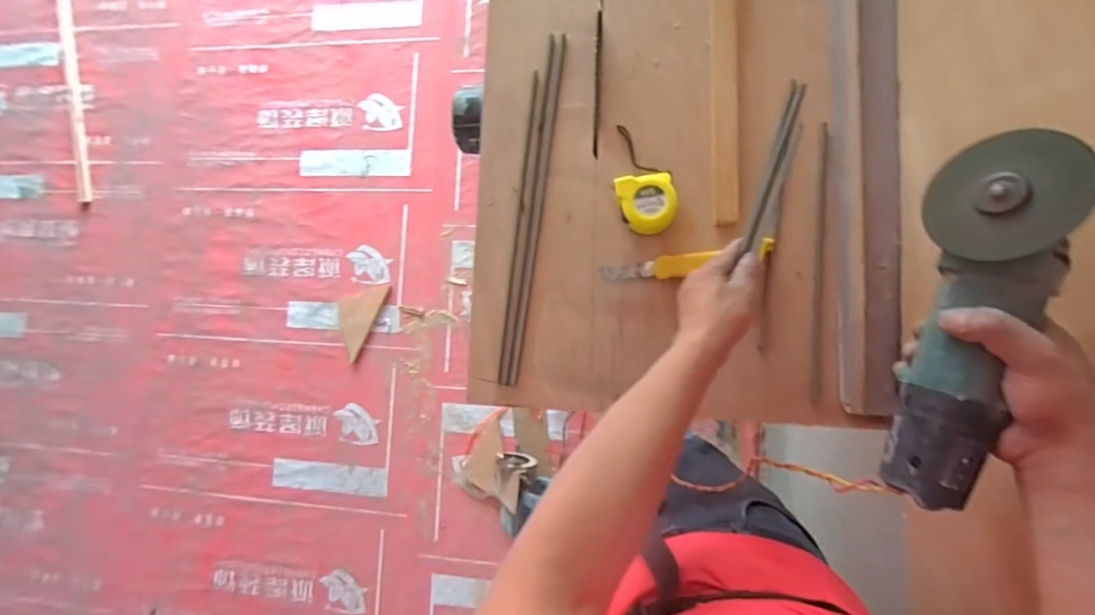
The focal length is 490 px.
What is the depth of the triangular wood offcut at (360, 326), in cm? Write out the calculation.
Endpoints: (387, 283), (349, 362)
Real size: about 27.5 cm
Size in pixels = sqrt((387 - 349)^2 + (362 - 283)^2) = 88 px
Distance = focal length * real size / size in pixels = 490 * 27.5 / 88 = 153.1 cm
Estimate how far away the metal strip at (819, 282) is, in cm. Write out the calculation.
Endpoints: (822, 123), (813, 405)
Real size: about 34.0 cm
Size in pixels = sqrt((822 - 813)^2 + (405 - 123)^2) = 282 px
Distance = focal length * real size / size in pixels = 490 * 34.0 / 282 = 59.1 cm
